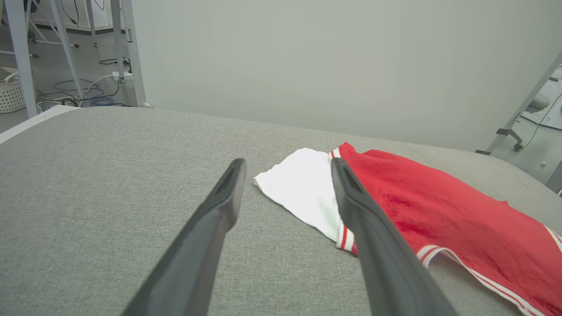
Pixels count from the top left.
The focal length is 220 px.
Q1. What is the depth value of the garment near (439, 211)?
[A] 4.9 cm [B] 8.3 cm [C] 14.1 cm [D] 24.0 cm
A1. [D] 24.0 cm

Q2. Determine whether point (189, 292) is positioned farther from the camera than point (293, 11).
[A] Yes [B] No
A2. [B] No

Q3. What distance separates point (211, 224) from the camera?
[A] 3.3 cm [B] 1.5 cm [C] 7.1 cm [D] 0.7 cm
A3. [C] 7.1 cm

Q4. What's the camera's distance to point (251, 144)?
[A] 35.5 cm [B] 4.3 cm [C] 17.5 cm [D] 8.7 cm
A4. [A] 35.5 cm

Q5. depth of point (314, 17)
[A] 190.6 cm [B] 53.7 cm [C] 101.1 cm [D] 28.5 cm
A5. [B] 53.7 cm

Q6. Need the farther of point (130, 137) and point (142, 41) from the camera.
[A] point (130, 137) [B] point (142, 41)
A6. [B] point (142, 41)

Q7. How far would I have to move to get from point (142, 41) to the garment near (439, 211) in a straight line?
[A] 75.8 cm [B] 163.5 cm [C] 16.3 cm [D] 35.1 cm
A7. [A] 75.8 cm

